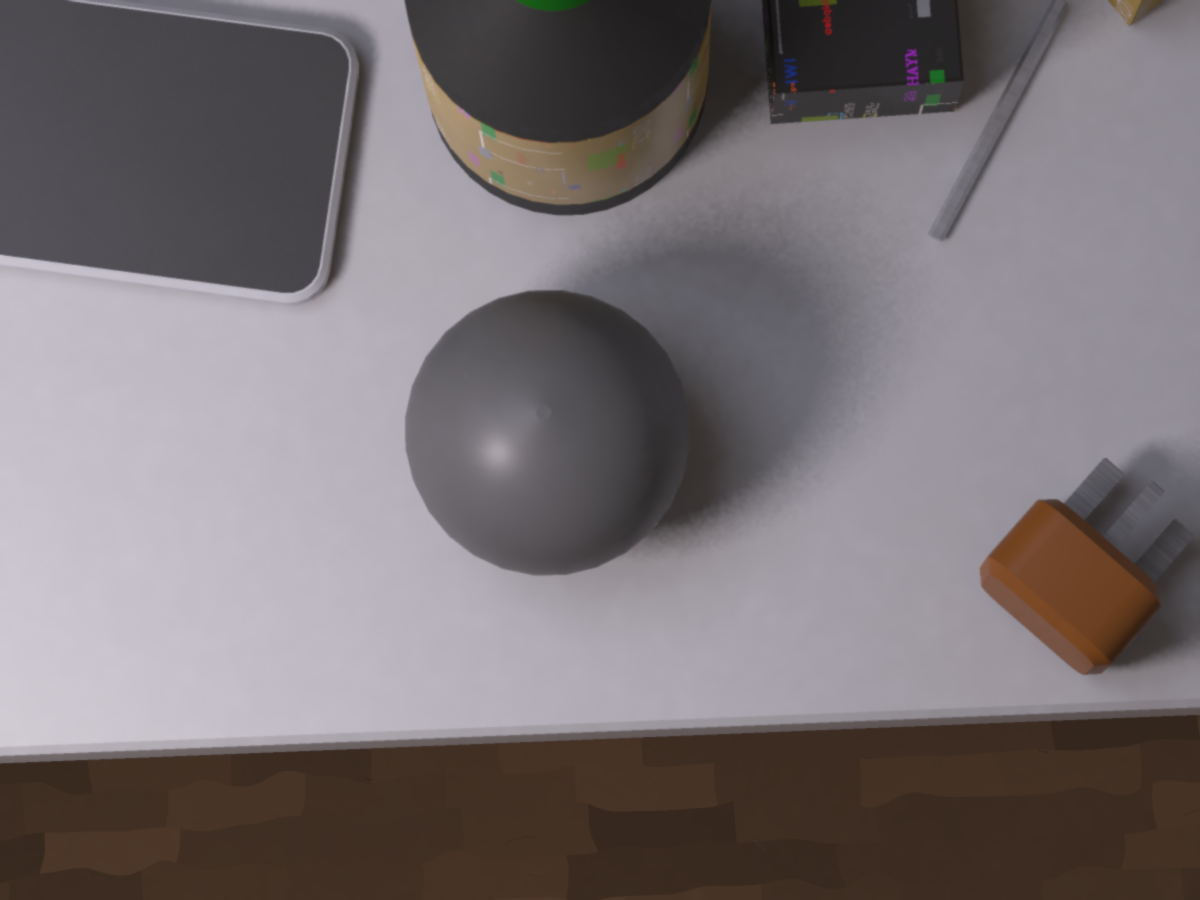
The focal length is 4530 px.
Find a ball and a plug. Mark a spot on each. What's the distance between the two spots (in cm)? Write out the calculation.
Ball: at (547, 432), depth ≈ 102.3 cm
Plug: at (1081, 573), depth ≈ 104.2 cm
Gap across the image ≈ 12.7 cm
Depth gap = 104.2 − 102.3 = 1.9 cm
Total distance = √(gap across the image² + depth gap²) = √(12.7² + 1.9²) = 12.8 cm
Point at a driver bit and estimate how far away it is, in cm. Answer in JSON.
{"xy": [997, 119], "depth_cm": 109.5}
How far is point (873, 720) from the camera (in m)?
1.08
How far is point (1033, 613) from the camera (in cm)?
104.9
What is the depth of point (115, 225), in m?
1.09
